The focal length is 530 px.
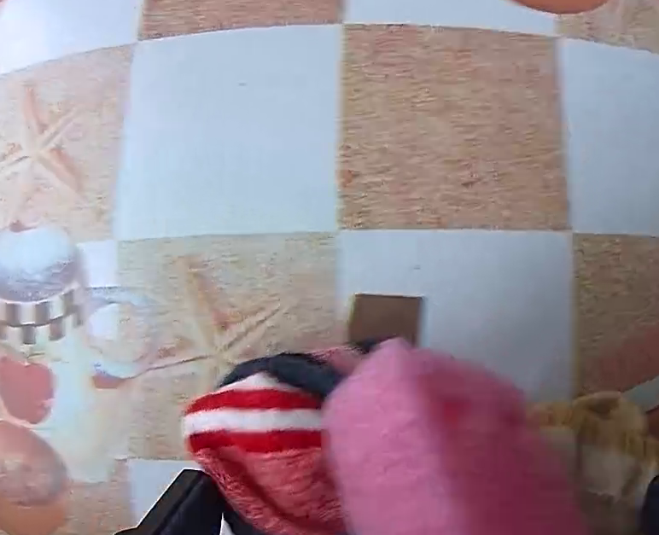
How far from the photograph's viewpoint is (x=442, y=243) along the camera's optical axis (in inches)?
5.95

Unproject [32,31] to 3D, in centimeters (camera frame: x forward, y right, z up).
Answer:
(15.9, -11.4, 8.9)

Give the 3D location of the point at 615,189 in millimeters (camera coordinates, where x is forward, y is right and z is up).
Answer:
(152, 91, 28)

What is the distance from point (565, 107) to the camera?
15.4 centimetres

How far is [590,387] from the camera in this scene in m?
0.147

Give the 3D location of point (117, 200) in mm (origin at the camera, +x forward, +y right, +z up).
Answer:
(153, -66, 22)

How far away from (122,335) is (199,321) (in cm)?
2.5

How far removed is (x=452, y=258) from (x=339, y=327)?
0.039 metres

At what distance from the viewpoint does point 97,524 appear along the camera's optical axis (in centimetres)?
14.5

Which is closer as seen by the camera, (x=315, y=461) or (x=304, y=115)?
(x=315, y=461)

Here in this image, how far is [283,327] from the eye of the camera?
0.491 ft

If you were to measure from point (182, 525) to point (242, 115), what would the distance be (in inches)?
4.50

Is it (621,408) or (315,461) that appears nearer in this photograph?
(315,461)

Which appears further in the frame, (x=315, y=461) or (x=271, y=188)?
(x=271, y=188)

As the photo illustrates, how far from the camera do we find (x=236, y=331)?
0.150 meters

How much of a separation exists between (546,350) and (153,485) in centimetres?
12.9

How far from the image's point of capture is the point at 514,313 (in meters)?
0.149

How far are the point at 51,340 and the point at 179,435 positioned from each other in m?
0.052

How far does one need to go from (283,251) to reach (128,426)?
2.81 inches

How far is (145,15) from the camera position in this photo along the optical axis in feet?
0.519

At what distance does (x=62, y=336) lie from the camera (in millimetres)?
150
